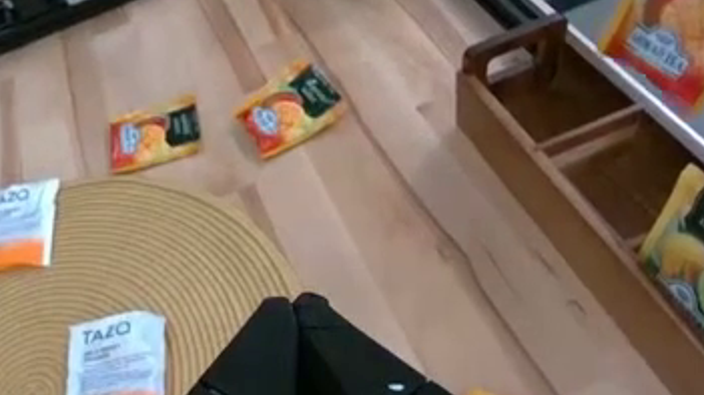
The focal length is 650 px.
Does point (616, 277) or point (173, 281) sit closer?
point (616, 277)

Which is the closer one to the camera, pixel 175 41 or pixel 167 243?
pixel 167 243

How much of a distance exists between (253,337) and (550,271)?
33.9cm

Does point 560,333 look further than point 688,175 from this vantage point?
Yes

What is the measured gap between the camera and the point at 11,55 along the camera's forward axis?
620mm

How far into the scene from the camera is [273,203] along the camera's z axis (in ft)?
1.498

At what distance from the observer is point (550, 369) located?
363 mm

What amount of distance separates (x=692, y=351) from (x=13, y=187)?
0.463m

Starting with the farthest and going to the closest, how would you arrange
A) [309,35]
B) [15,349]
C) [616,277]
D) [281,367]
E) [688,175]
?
1. [309,35]
2. [15,349]
3. [616,277]
4. [688,175]
5. [281,367]

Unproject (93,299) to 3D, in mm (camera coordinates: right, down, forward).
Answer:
(-175, 69, 418)

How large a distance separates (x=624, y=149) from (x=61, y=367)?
1.223 ft

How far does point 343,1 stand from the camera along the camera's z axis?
0.594 metres

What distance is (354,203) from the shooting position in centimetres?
44.9

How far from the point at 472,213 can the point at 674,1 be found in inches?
6.44

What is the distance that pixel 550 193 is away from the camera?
1.281 ft

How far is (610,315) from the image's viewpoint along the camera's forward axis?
1.238ft

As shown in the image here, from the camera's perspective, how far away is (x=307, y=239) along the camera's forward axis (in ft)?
1.424

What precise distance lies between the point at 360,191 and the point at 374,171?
0.78 inches

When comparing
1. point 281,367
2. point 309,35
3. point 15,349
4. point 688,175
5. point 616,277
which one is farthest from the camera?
point 309,35

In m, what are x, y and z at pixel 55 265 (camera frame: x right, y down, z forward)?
(-0.213, 0.049, 0.440)

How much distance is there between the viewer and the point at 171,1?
0.636m

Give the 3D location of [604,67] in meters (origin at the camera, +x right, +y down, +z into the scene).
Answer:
(0.153, -0.080, 0.438)

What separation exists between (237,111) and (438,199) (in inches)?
7.03
